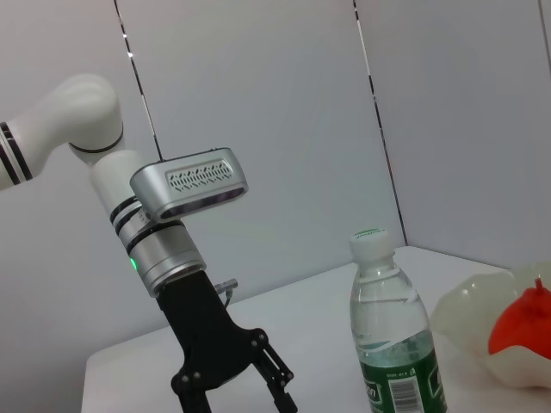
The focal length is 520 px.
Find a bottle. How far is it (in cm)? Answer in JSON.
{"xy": [392, 345], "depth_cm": 39.1}
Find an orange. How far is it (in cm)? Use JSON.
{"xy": [521, 323], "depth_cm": 47.1}
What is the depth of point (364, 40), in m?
0.944
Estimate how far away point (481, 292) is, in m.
0.574
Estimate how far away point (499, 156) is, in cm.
70.7
